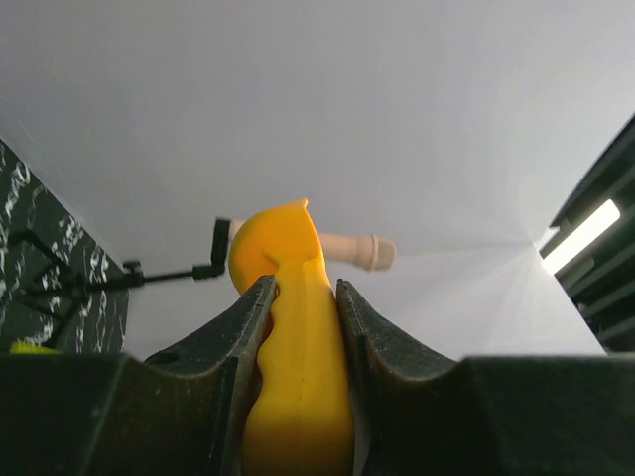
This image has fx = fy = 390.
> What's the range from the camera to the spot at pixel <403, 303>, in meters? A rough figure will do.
0.85 m or so.
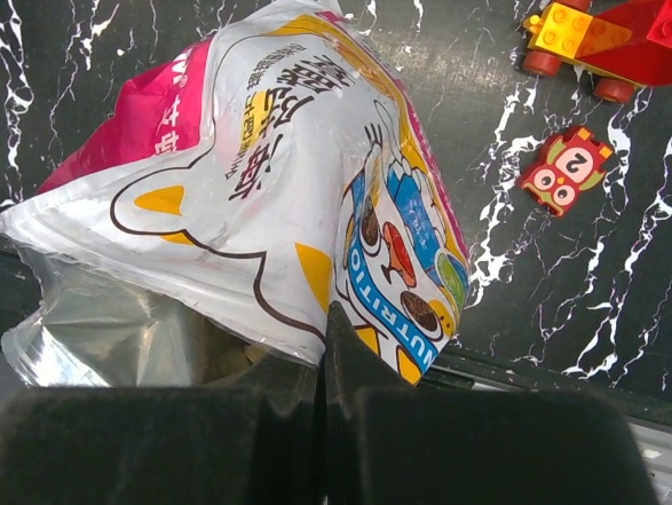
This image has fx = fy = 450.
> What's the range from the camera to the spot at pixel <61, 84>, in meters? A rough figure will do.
0.41 m or so.
